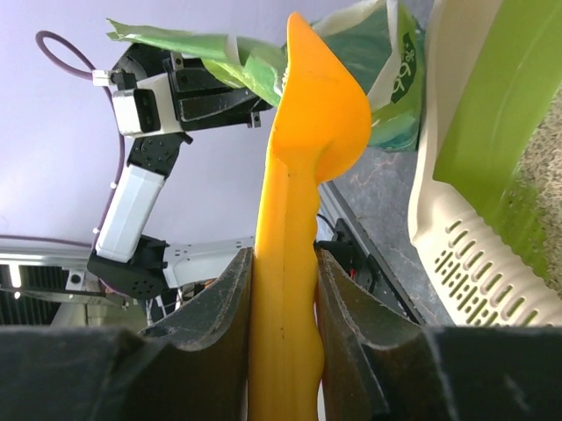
The surface at x=486, y=211 vs the surface at x=111, y=272, which is nearer the lens?
The surface at x=486, y=211 sits closer.
The surface at x=322, y=255 is how far from the surface at x=231, y=252?
It's about 51.5 cm.
From the camera's point of view, which is nearer: the surface at x=177, y=300 or the surface at x=322, y=255?
The surface at x=322, y=255 is closer to the camera.
In terms of distance to the camera, which is greater: the surface at x=326, y=287 or the surface at x=231, y=252?
It would be the surface at x=231, y=252.
What's the depth of the surface at x=123, y=279 in this frame?
60.1 cm or so.
